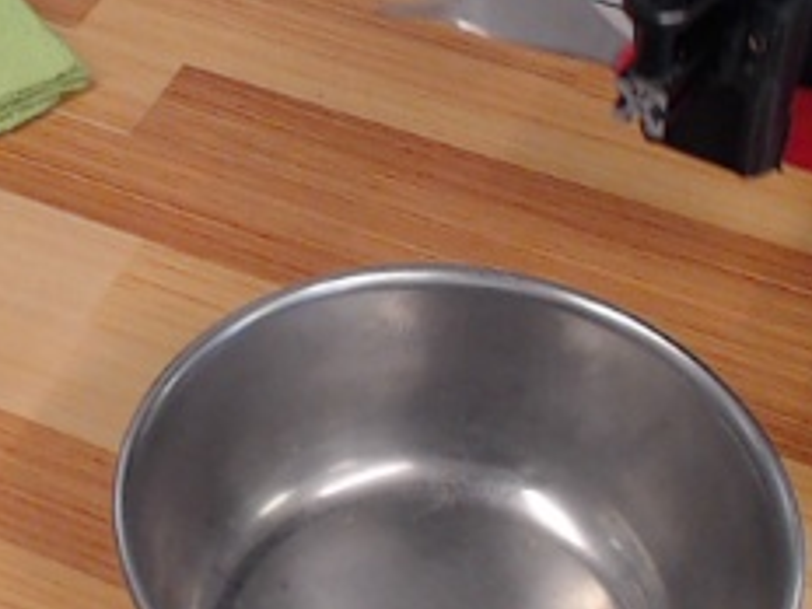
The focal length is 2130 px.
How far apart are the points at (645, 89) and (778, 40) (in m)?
0.029
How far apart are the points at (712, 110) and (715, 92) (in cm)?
0.5
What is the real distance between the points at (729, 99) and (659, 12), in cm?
5.7
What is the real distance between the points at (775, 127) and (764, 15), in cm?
3.5
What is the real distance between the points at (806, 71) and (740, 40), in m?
0.053
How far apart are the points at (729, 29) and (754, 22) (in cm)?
0.5
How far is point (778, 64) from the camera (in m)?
0.384
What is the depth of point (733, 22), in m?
0.381
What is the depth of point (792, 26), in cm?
38.1
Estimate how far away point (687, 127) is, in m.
0.417
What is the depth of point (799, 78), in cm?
43.1
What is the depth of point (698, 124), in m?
0.415
